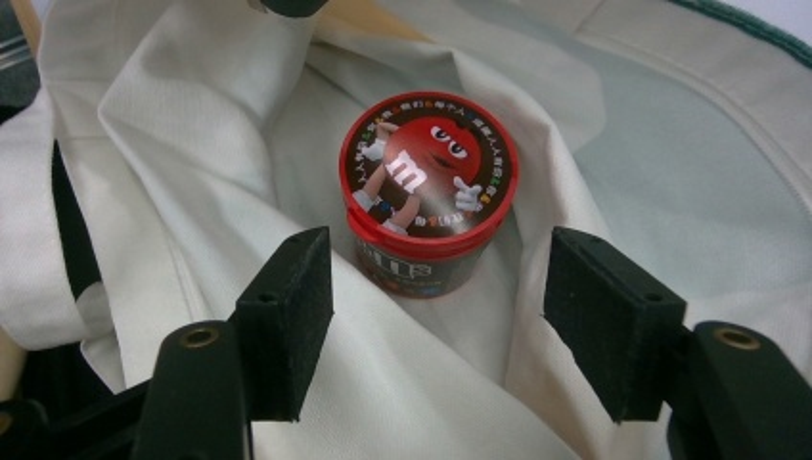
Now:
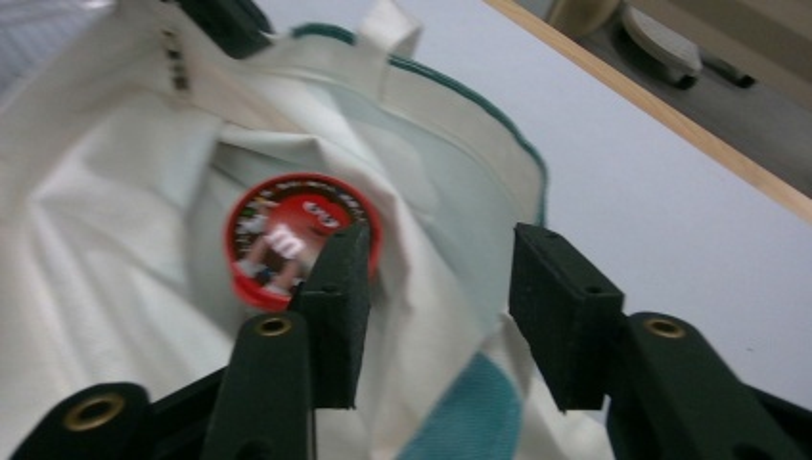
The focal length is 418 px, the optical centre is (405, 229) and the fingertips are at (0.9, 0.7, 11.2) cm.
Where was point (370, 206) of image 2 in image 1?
[507, 135]
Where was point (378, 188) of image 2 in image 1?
[526, 116]
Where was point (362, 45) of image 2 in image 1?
out of view
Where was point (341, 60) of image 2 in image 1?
out of view
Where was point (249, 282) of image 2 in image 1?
[364, 216]
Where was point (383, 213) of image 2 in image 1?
[523, 146]
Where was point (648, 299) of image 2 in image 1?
out of view
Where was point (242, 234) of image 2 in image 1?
[358, 161]
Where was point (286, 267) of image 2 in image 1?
[405, 202]
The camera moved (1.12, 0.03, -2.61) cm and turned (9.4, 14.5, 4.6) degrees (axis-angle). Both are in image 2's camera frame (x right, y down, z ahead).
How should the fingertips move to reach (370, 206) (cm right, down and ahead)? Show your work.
Same point in image 1: (507, 135)
Lens distortion: small
Corrected for the turn = (507, 135) rotated by (-9.4, -14.5, -4.6) degrees = (393, 204)
Shift in x = 393 - 370 = 23 px
Pixels from centre = 393 - 405 = -12 px
Depth = (focal length × move right - pixels from centre × move ahead) / shift = (418 × 1.12 - (-12) × (-2.61)) / 23 = (468.16 - 31.32) / 23 = 436.84 / 23 = 19.0 cm
Right of the camera = (x - centre x) × depth / focal length = (370 - 405) × 19.0 / 418 = -1.6 cm
Down from the camera = (y - centre y) × depth / focal length = (206 - 229) × 19.0 / 418 = -1.0 cm
Offset = (right, down, depth) - fingertips = (-1.6, -1.0, 19.0) - (0.9, 0.7, 11.2) = (-2.5, -1.7, 7.8) cm
Is that point where the fingertips would close? no
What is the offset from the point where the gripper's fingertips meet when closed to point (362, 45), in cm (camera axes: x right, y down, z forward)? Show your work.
Same point in image 1: out of view, so can't triangulate
Estimated depth ≈ 20.6 cm
Right of the camera = (x - centre x) × depth / focal length = (362 - 405) × 20.6 / 418 = -2.1 cm
Down from the camera = (y - centre y) × depth / focal length = (45 - 229) × 20.6 / 418 = -9.1 cm
Offset = (right, down, depth) - fingertips = (-2.1, -9.1, 20.6) - (0.9, 0.7, 11.2) = (-3.0, -9.8, 9.4) cm
Is that point where the fingertips would close? no
